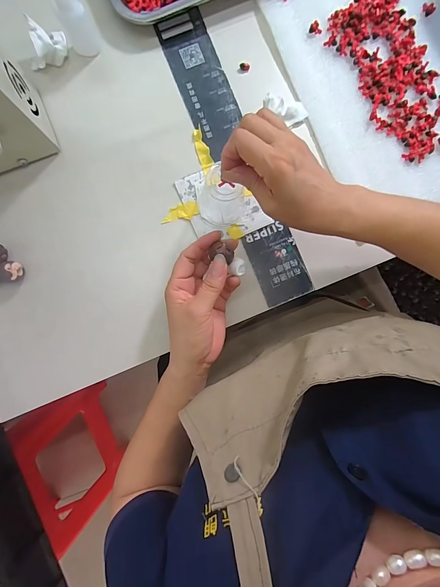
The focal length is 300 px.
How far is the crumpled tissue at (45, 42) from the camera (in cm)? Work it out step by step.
Edge pixels: (26, 14), (34, 70)
Physical size ≈ 6.5 cm
Size in the image = √((34 - 26)² + (70 - 14)²) = 57 px
Distance = focal length × physical size / size in the image = 300 × 6.5 / 57 = 34.2 cm
